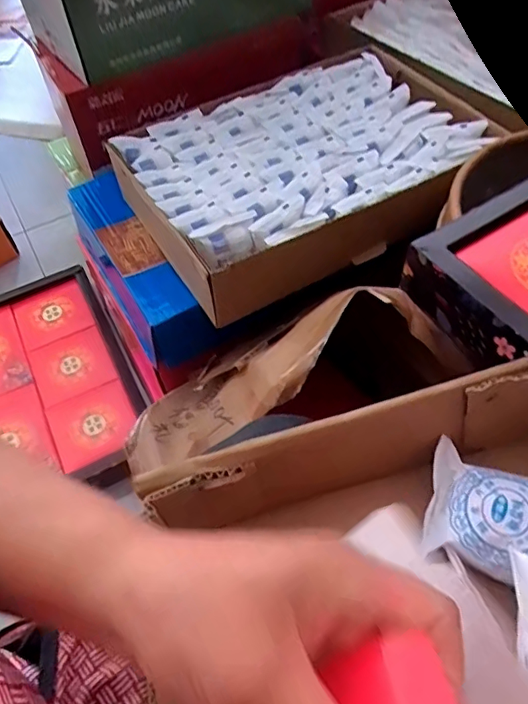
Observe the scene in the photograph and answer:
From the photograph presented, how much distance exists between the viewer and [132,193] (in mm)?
763

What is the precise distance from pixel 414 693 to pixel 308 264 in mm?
508

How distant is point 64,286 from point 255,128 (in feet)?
1.675

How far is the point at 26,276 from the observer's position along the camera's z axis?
114.3 cm

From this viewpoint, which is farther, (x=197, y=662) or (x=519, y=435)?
(x=519, y=435)

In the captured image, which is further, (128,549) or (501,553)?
(501,553)

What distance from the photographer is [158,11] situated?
0.743 meters

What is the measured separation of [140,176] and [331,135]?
27.1cm

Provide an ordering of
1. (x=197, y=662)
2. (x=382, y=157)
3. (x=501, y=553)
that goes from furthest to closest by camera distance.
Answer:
(x=382, y=157) → (x=501, y=553) → (x=197, y=662)

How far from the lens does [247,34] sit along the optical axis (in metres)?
0.872

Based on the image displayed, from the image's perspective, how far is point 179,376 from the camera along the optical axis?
2.389ft

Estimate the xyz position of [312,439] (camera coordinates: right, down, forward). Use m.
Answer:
(0.031, 0.056, 0.333)

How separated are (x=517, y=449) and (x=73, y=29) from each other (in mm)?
750

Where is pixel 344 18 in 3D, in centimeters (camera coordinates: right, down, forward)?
(14.7, -61.1, 94.8)

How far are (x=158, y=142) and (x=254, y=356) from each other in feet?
1.184

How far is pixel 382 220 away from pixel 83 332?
0.580 metres

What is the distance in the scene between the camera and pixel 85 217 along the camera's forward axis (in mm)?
832

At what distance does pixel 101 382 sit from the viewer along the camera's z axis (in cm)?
87.5

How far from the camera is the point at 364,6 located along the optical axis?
0.948m

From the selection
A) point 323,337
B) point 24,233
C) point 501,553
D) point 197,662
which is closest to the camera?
point 197,662

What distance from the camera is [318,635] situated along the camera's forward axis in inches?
6.52

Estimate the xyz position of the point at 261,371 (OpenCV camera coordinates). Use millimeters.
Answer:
(-3, 22, 572)

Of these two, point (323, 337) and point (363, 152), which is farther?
point (363, 152)
